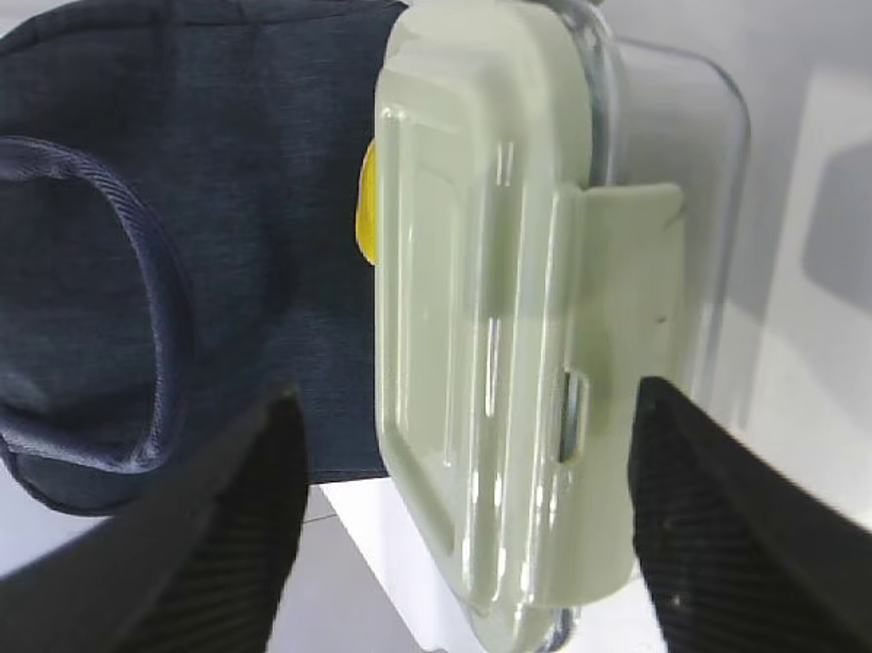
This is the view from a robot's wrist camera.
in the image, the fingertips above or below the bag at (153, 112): Below
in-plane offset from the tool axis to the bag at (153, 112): Left by 12.8cm; up by 0.9cm
